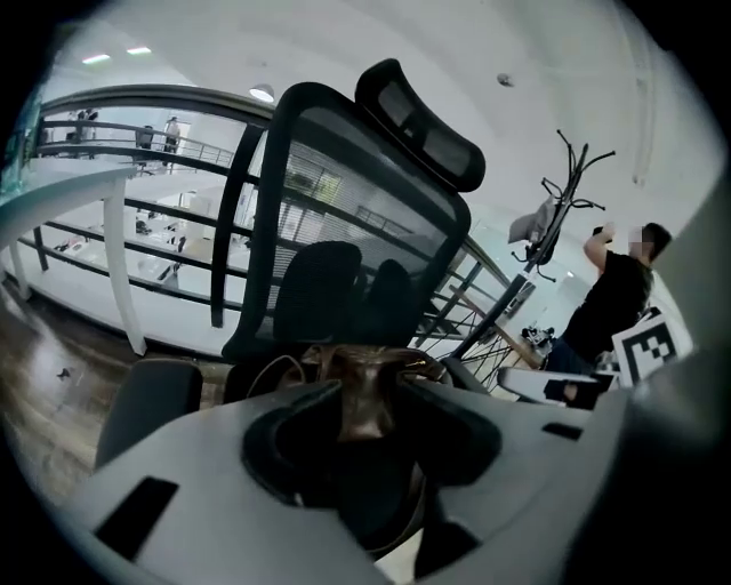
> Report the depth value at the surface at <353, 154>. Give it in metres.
The camera is 0.248m from the surface at <353, 154>.
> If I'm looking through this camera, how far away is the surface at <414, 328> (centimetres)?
It's about 47.9cm away.
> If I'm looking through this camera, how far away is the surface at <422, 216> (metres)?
Roughly 0.365m.
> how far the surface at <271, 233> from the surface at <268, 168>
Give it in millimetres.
Estimated: 96mm.
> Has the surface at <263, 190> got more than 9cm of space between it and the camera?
yes
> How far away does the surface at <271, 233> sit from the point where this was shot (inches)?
Somewhere near 9.1in.
